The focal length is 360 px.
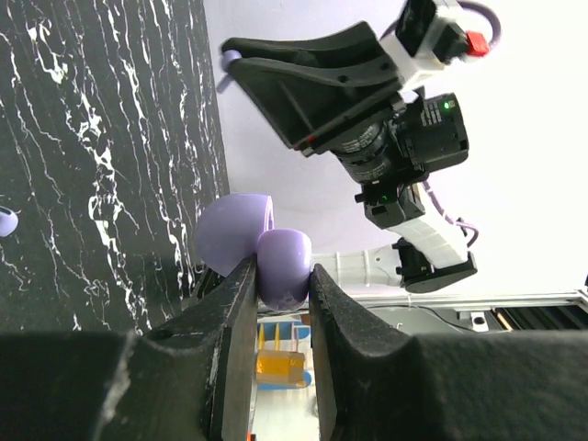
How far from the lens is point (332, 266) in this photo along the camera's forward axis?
0.625 m

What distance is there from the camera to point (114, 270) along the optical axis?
339mm

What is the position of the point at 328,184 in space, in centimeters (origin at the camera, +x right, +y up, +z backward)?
(10.1, 9.6, -88.9)

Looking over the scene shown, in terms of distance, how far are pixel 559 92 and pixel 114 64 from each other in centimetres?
87.1

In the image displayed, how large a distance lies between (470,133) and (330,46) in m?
0.659

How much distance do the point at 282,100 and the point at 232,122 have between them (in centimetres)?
59.2

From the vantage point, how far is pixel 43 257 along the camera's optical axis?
0.821 feet

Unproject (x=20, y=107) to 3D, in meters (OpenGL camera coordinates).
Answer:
(-0.178, 0.077, -0.237)

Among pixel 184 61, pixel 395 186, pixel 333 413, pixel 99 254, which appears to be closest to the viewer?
pixel 333 413

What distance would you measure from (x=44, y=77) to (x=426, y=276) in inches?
21.68

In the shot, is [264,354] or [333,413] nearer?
[333,413]

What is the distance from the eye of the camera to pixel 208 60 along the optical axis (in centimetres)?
72.5

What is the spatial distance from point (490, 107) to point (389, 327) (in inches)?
34.15

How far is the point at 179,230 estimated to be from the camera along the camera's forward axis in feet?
1.689

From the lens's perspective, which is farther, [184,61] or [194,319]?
[184,61]

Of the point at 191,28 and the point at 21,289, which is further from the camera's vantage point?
the point at 191,28

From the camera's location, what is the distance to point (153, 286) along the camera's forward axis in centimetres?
42.1

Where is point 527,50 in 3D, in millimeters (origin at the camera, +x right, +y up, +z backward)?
(499, 359, -737)

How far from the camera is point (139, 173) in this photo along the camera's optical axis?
1.320ft

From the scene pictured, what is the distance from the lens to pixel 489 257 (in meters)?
0.941

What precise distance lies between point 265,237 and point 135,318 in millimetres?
301

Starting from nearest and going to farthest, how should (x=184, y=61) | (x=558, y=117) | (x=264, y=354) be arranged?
(x=184, y=61) < (x=558, y=117) < (x=264, y=354)

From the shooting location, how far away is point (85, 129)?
306 millimetres
